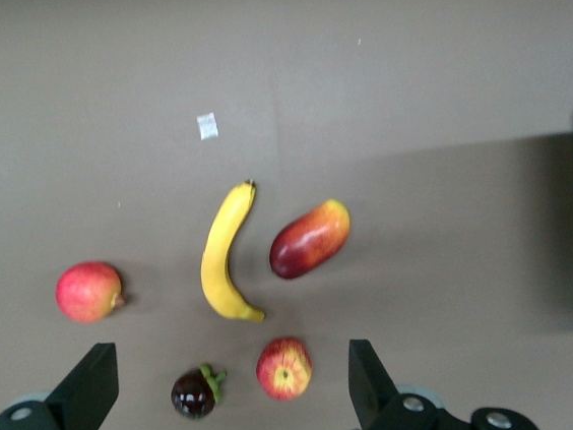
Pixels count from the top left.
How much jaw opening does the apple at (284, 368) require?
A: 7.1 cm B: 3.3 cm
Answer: A: 7.1 cm
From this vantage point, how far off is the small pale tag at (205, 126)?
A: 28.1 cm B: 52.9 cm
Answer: B: 52.9 cm
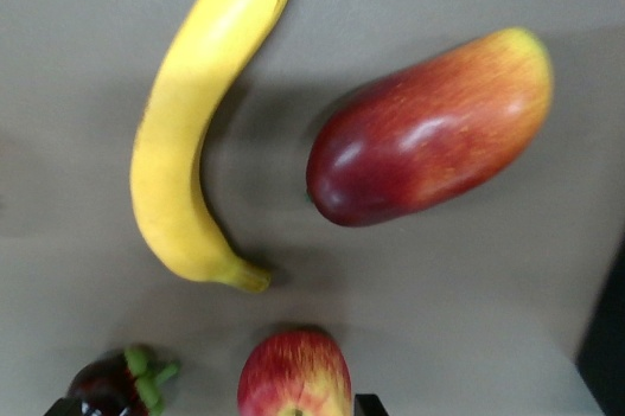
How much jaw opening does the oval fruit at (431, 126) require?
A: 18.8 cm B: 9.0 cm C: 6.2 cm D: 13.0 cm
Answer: C: 6.2 cm
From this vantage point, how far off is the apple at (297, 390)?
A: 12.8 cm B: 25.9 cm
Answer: B: 25.9 cm
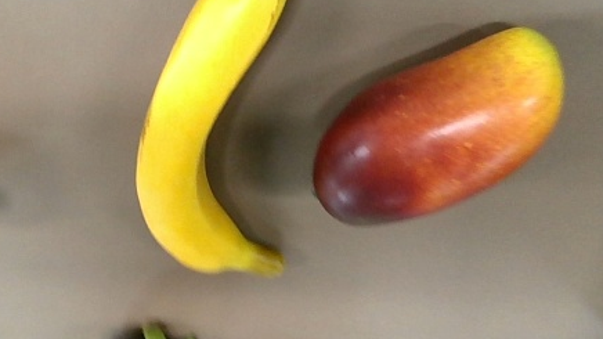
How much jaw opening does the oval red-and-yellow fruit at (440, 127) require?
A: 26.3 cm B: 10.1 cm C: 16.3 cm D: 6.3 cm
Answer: D: 6.3 cm
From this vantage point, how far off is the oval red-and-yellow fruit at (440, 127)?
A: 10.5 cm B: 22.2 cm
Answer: B: 22.2 cm
